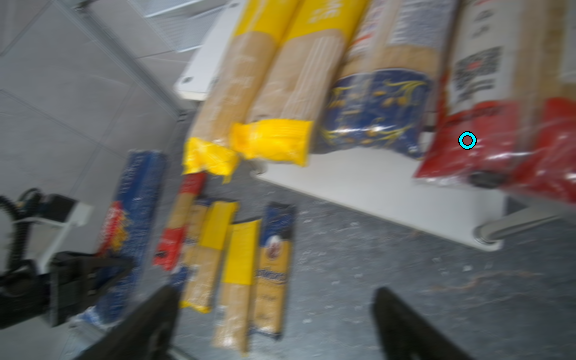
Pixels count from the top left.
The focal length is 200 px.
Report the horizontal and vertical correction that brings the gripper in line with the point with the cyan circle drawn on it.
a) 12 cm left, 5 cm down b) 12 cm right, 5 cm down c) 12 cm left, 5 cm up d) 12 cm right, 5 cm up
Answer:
d)
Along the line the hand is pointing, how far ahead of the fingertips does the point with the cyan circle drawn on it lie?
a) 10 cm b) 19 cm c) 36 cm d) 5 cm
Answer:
d)
